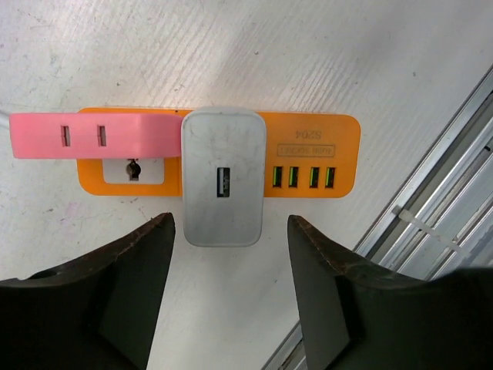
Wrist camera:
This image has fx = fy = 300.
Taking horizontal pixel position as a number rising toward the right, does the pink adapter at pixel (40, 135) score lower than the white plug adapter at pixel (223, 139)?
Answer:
yes
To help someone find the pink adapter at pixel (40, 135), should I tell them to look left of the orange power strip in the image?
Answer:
yes
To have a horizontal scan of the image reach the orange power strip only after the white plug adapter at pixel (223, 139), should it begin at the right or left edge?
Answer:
left
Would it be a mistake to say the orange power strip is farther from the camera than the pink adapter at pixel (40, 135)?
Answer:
no
